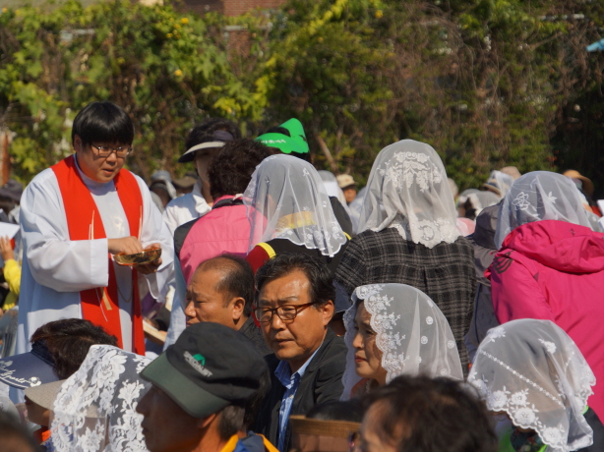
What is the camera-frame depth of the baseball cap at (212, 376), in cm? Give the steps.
Edges: (176, 403), (246, 336)
Real span across the view ≈ 18.8 cm
Span in the image = √((246 - 176)² + (403 - 336)²) = 97 px
Focal length ≈ 2980 px
Depth = focal length · real span / span in the image = 2980 · 18.8 / 97 = 577.6 cm
